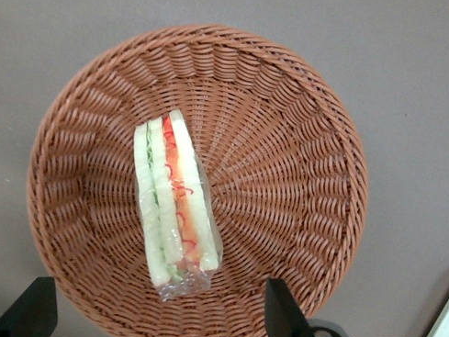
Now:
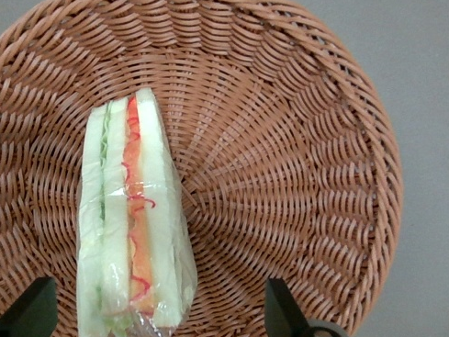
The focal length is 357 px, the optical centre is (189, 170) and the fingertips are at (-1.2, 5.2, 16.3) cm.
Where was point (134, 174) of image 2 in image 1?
[176, 172]
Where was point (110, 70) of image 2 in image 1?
[146, 97]
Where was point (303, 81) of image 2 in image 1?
[290, 98]
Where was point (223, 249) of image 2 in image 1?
[238, 228]
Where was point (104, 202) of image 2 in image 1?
[156, 192]
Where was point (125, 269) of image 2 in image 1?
[178, 235]
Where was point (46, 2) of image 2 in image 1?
[105, 53]
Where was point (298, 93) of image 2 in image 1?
[288, 106]
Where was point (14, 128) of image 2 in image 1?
[77, 144]
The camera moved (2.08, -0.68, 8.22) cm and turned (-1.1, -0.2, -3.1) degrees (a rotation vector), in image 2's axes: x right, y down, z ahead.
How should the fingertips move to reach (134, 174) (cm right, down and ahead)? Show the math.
Match in image 1: (176, 172)
Lens distortion: small
With the camera's turn undone = (176, 172) rotated by (1.1, 0.2, 3.1) degrees = (177, 164)
Shift in x = 177 − 134 = 43 px
Pixels from centre = 177 − 189 = -12 px
Depth = (focal length × move right − pixels from centre × move ahead) / shift = (357 × 2.08 − (-12) × 8.22) / 43 = (742.56 − (-98.64)) / 43 = 841.2 / 43 = 19.6 cm
Right of the camera = (x − centre x) × depth / focal length = (134 − 189) × 19.6 / 357 = -3.0 cm
Down from the camera = (y − centre y) × depth / focal length = (174 − 170) × 19.6 / 357 = 0.2 cm
From the fingertips = (right, down, depth) − fingertips = (-3.0, 0.2, 19.6) − (-1.2, 5.2, 16.3) = (-1.8, -5.0, 3.3) cm
Would closing now pinch that exact spot? no
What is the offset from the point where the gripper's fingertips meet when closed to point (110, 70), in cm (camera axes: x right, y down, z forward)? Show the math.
Match in image 1: (146, 97)
Lens distortion: small
With the camera's turn undone = (146, 97) rotated by (1.1, 0.2, 3.1) degrees = (151, 88)
Shift in x = 151 − 110 = 41 px
Pixels from centre = 151 − 189 = -38 px
Depth = (focal length × move right − pixels from centre × move ahead) / shift = (357 × 2.08 − (-38) × 8.22) / 41 = (742.56 − (-312.36)) / 41 = 1054.92 / 41 = 25.7 cm
Right of the camera = (x − centre x) × depth / focal length = (110 − 189) × 25.7 / 357 = -5.7 cm
Down from the camera = (y − centre y) × depth / focal length = (70 − 170) × 25.7 / 357 = -7.2 cm
From the fingertips = (right, down, depth) − fingertips = (-5.7, -7.2, 25.7) − (-1.2, 5.2, 16.3) = (-4.5, -12.4, 9.4) cm
Would closing now pinch that exact spot? no
